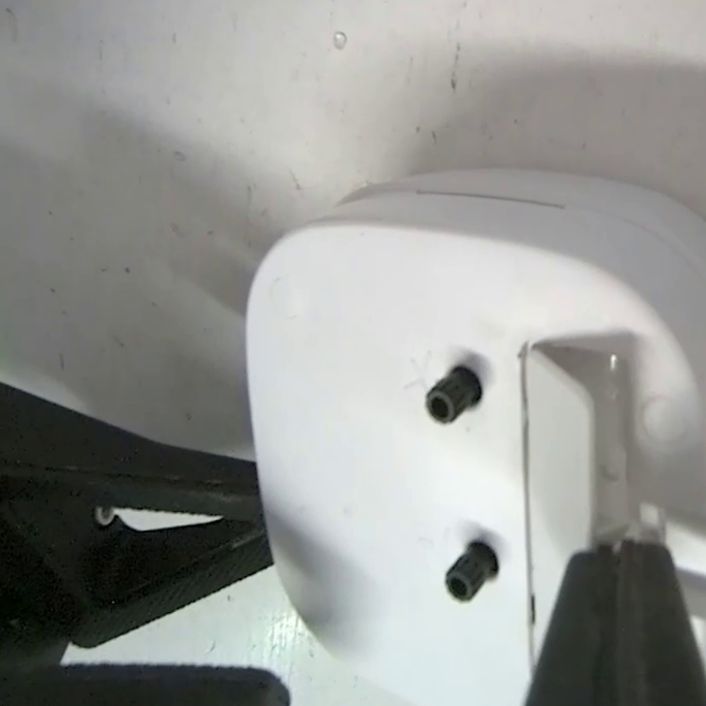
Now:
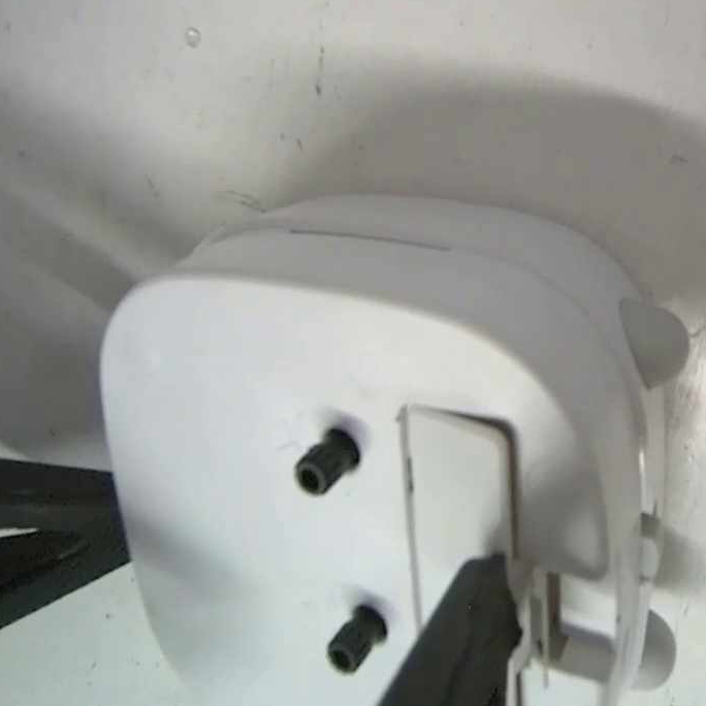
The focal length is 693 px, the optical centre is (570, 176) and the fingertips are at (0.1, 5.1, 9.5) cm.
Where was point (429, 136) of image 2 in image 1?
[556, 122]
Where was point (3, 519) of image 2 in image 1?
[193, 505]
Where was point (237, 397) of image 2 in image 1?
[371, 338]
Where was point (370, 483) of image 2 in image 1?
[489, 419]
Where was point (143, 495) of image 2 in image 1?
[279, 436]
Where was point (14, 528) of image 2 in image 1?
[198, 516]
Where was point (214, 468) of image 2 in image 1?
[346, 407]
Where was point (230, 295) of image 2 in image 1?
[369, 239]
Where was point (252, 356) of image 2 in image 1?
[386, 298]
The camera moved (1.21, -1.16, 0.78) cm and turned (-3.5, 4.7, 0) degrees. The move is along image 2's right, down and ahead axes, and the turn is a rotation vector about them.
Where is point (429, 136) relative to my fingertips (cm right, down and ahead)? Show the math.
In image 1: (556, 122)
Lens distortion: small
Corrected for the turn = (556, 122) rotated by (3.5, -4.7, 0) degrees = (499, 79)
Shift in x = 499 - 429 = 70 px
Pixels from centre = 499 - 570 = -71 px
Depth = (focal length * move right - pixels from centre * move ahead) / shift = (693 * 1.21 - (-71) * 0.78) / 70 = (838.53 - (-55.38)) / 70 = 893.91 / 70 = 12.8 cm
Right of the camera = (x - centre x) * depth / focal length = (429 - 570) * 12.8 / 693 = -2.6 cm
Down from the camera = (y - centre y) * depth / focal length = (136 - 176) * 12.8 / 693 = -0.7 cm
Offset = (right, down, depth) - fingertips = (-2.6, -0.7, 12.8) - (0.1, 5.1, 9.5) = (-2.7, -5.8, 3.3) cm
Between the fingers? no
